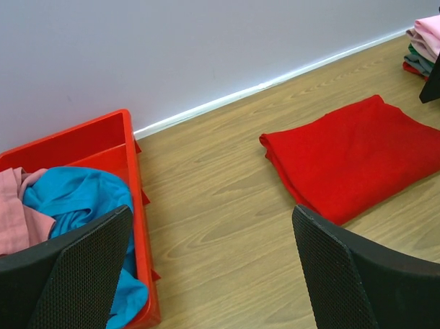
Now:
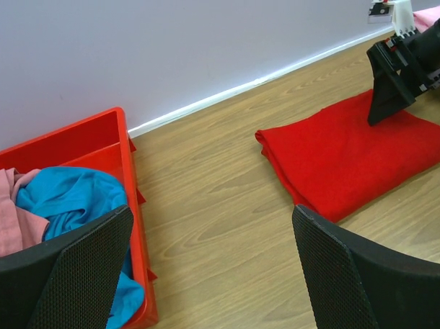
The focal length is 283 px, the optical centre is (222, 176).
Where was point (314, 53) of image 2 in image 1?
[319, 59]
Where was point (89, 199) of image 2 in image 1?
[94, 199]
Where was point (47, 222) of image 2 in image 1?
[54, 220]
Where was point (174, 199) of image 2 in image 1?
[178, 200]
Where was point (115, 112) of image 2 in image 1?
[121, 114]
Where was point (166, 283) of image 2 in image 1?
[169, 283]
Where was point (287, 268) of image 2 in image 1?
[289, 271]
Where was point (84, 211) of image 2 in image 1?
[89, 210]
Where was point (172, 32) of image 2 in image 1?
[179, 36]
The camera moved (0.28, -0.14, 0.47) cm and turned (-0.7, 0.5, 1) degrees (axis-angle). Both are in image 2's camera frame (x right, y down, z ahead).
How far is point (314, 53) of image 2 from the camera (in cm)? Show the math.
Same point in image 1: (319, 59)
Lens distortion: small
Without the rotation = (319, 59) rotated by (0.7, -0.5, -1) degrees = (315, 54)
Parallax in x = 315 - 314 = 1 px, too small to triangulate
Depth by eye: about 68.6 cm
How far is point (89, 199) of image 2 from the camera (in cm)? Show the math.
Same point in image 1: (94, 199)
Lens distortion: small
Without the rotation = (94, 199) rotated by (0.7, -0.5, -1) degrees = (92, 198)
Parallax in x = 92 - 89 = 3 px, too small to triangulate
Depth by eye: about 39.9 cm
